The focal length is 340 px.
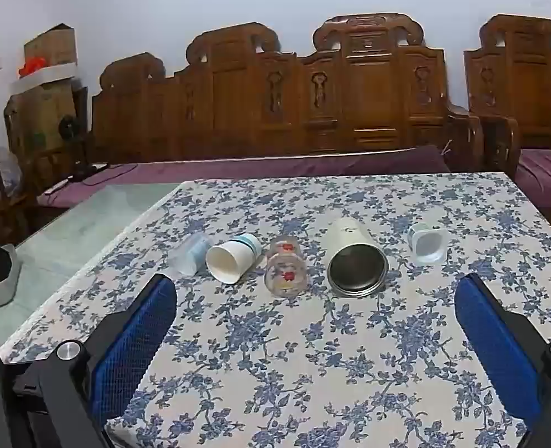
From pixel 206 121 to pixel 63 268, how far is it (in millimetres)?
1237

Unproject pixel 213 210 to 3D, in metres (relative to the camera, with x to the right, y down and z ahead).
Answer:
(-0.160, -0.031, 0.865)

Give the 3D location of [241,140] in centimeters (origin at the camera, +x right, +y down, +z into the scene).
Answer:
(-17.8, -41.9, 169.5)

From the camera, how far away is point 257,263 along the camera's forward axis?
623 mm

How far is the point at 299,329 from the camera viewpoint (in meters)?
0.459

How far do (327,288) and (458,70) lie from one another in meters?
1.370

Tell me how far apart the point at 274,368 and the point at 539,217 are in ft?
2.024

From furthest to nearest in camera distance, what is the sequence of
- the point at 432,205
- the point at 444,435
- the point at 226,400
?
the point at 432,205 → the point at 226,400 → the point at 444,435

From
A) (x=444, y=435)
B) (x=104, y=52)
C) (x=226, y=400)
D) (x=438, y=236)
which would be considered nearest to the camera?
(x=444, y=435)

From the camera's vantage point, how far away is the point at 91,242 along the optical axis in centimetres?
79.6

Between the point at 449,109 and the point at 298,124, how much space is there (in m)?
0.710

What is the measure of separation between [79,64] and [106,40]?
1.065 feet

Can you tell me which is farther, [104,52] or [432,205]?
[104,52]

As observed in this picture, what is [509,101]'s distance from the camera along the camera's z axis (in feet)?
4.031

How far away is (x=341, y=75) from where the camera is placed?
1.462 metres

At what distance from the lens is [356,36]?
4.543 ft

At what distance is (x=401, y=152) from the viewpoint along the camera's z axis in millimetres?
1402

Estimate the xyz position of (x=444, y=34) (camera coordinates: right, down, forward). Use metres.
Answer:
(0.774, -0.873, 1.267)

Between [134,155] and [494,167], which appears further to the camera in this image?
[134,155]

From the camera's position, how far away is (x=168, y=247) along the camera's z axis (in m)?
0.721

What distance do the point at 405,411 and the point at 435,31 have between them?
1576 millimetres

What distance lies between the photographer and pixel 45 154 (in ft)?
5.539
